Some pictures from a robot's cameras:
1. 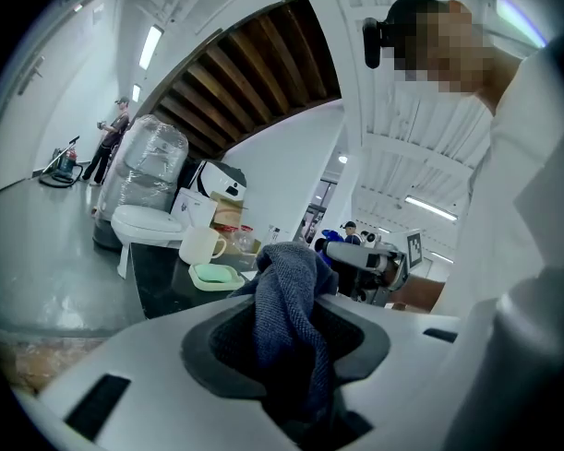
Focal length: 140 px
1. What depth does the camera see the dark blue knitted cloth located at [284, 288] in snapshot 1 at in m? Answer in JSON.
{"answer_m": 0.08}
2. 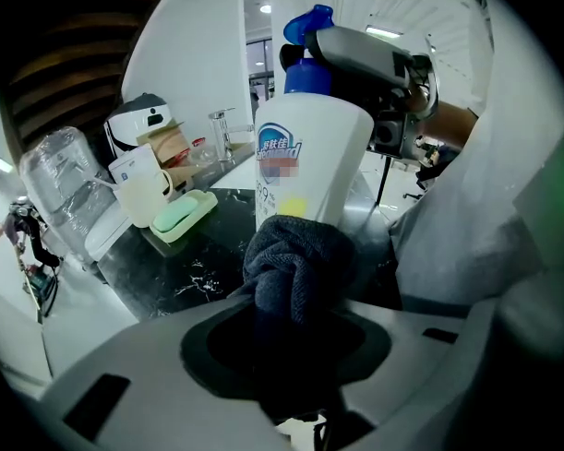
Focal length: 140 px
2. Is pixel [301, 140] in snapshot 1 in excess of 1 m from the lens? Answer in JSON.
{"answer": true}
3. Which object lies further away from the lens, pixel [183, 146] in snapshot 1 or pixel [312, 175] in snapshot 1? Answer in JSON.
{"answer": "pixel [312, 175] in snapshot 1"}
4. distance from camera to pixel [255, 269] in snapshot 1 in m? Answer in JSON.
{"answer_m": 0.51}
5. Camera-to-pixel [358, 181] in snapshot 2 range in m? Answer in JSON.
{"answer_m": 0.31}
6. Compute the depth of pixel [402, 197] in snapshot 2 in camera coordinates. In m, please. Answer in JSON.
{"answer_m": 1.64}
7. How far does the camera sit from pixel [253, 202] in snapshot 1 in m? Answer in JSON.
{"answer_m": 1.63}
